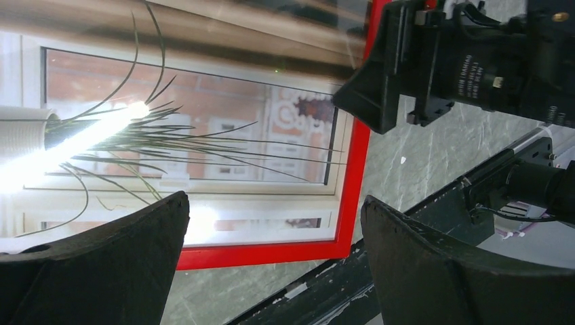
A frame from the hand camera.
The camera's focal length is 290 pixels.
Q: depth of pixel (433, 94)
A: 23.2 cm
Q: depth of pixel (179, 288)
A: 30.5 cm
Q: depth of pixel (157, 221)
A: 11.1 cm
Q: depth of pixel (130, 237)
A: 9.2 cm
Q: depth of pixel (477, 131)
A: 43.1 cm
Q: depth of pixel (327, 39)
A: 31.0 cm
